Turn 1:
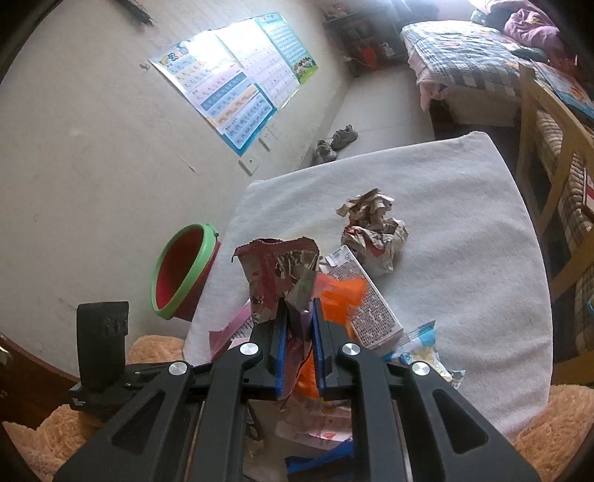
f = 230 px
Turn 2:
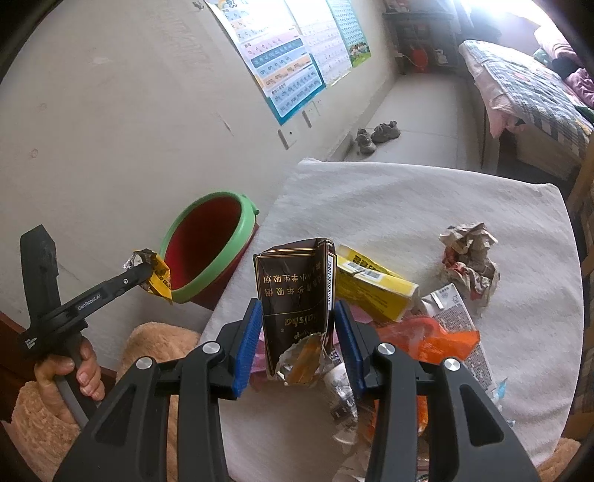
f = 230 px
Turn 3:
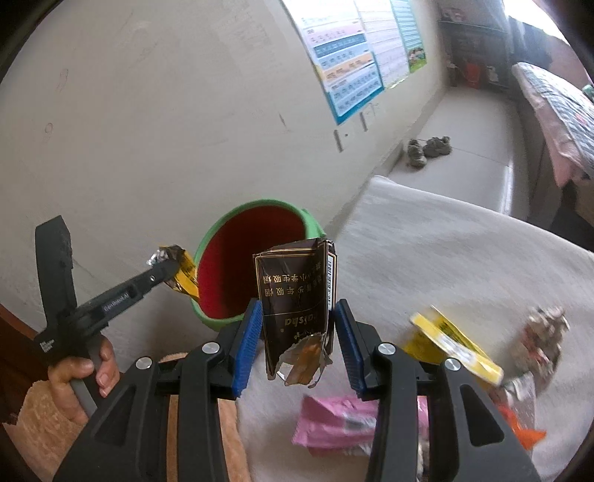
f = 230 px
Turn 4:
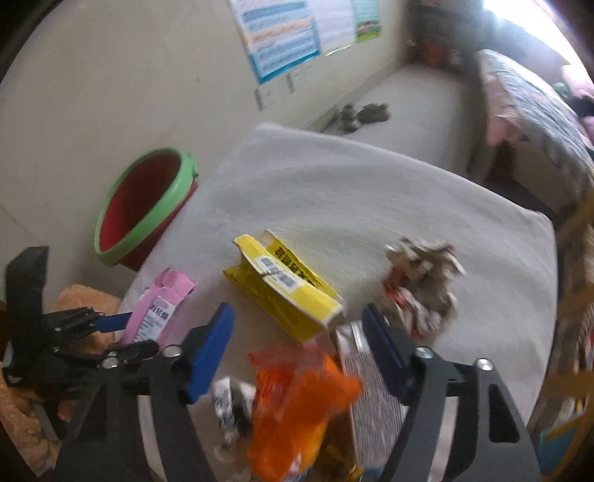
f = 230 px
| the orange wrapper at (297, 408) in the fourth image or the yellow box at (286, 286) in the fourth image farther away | The yellow box |
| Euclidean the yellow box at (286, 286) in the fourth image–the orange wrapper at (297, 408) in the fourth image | 9 centimetres |
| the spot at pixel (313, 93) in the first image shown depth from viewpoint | 128 centimetres |
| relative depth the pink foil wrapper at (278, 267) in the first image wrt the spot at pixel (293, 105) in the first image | -101 centimetres |
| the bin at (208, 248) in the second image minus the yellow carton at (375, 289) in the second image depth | 32 centimetres |
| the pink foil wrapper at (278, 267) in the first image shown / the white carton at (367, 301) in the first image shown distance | 12 centimetres |
